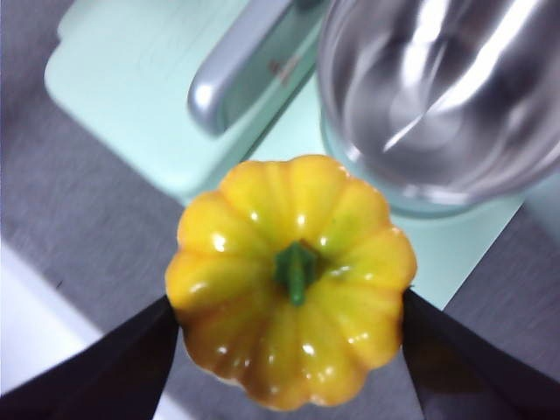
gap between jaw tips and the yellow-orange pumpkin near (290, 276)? Close to 2.7cm.
